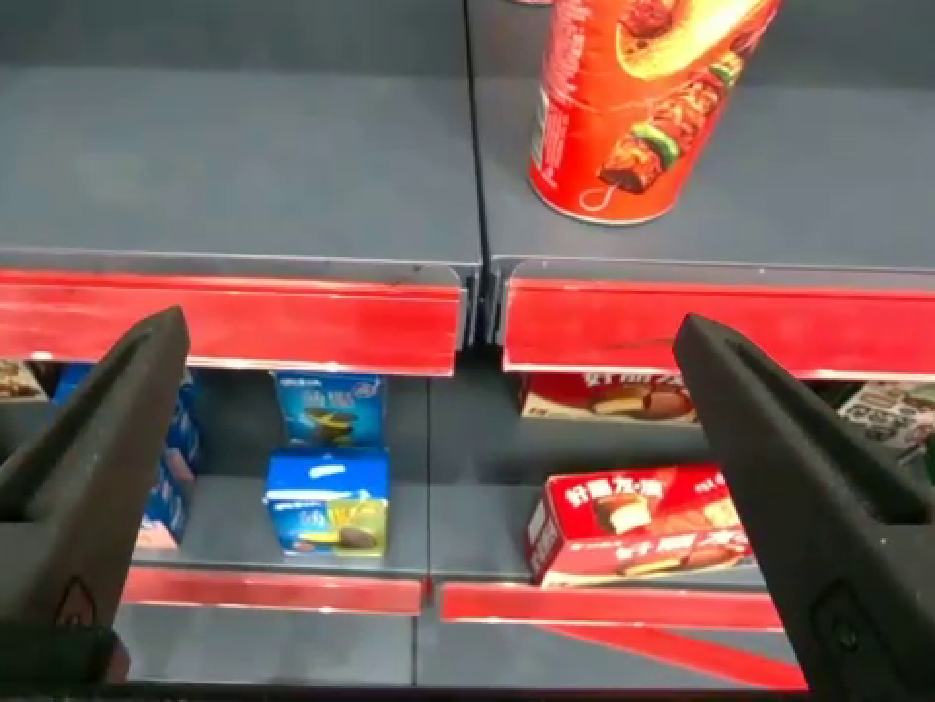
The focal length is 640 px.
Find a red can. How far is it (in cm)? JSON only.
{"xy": [647, 57], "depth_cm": 21.8}
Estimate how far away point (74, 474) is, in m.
0.08
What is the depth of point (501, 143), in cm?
32.0
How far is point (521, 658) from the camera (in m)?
0.83
